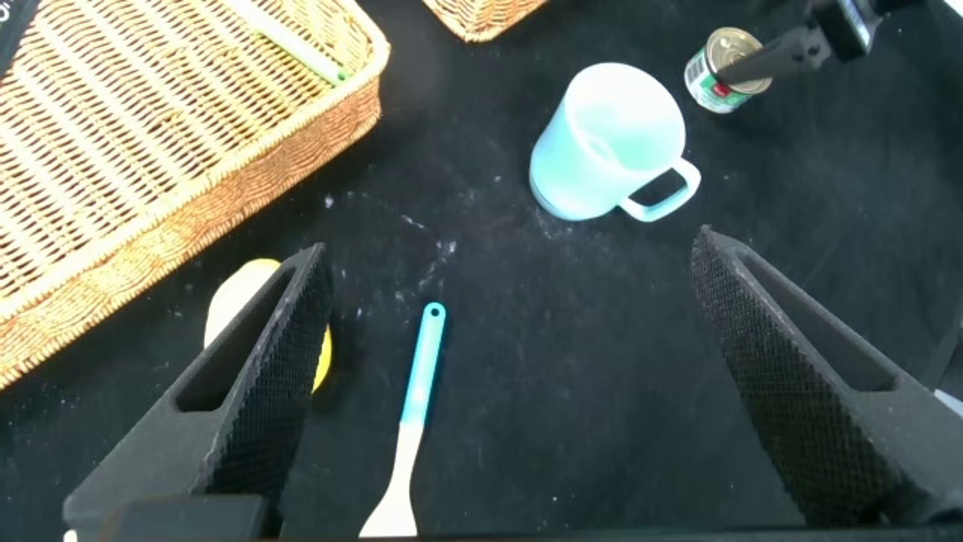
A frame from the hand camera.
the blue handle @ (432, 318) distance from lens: 12.4 inches.
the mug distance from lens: 13.1 inches.
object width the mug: 3.7 inches.
